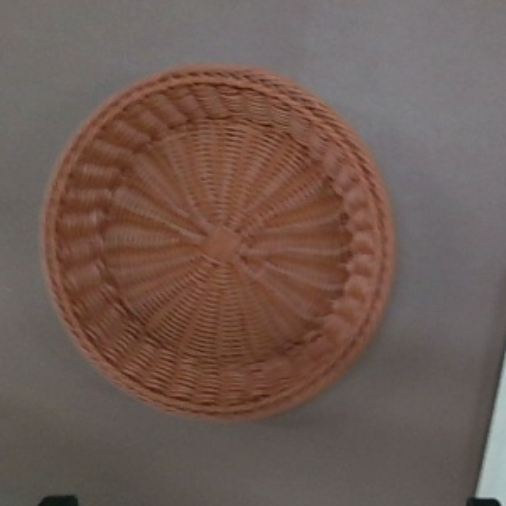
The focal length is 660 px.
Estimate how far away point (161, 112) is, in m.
0.54
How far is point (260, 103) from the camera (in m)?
0.53
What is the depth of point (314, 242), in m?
0.57
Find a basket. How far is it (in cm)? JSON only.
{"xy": [218, 221], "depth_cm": 57.4}
